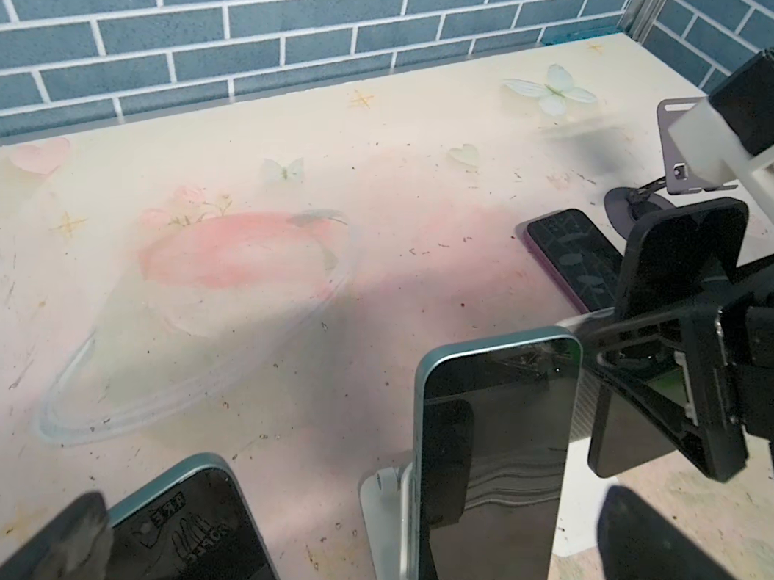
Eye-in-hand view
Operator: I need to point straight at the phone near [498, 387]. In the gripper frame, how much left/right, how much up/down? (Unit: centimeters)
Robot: 6.1 centimeters to the right / 5.5 centimeters down
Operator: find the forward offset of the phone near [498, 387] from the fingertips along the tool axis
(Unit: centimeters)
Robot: 8.7 centimeters
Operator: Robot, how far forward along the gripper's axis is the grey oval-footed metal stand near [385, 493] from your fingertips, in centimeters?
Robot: 14.8 centimeters
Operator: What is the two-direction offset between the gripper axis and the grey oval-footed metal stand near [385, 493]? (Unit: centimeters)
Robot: 2.6 centimeters to the right / 19.6 centimeters down
